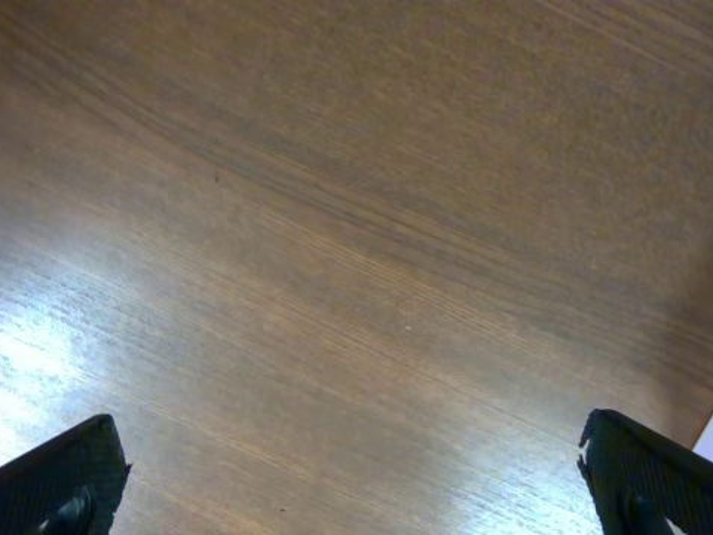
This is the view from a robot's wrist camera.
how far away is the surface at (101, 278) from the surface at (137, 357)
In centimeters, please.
6.0 centimeters
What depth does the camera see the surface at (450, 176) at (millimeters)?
297 millimeters
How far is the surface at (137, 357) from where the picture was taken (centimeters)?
33.9 centimeters
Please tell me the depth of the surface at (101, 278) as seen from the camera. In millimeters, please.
331 millimeters
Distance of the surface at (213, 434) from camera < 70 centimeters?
Yes
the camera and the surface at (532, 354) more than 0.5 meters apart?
No
